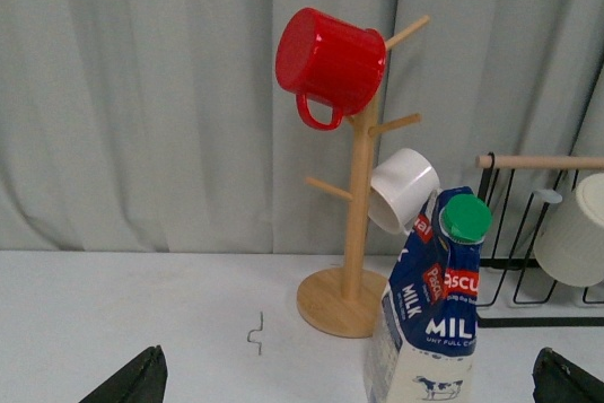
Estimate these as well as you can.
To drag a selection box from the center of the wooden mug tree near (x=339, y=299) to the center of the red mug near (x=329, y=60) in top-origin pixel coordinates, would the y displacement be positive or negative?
Negative.
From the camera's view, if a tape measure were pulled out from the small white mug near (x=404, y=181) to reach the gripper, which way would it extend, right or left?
Left.
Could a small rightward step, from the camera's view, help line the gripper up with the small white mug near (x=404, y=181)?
Yes.
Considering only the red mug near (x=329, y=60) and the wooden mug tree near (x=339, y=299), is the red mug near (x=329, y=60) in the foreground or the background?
The foreground.
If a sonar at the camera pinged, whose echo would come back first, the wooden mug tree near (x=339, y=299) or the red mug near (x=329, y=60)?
The red mug.
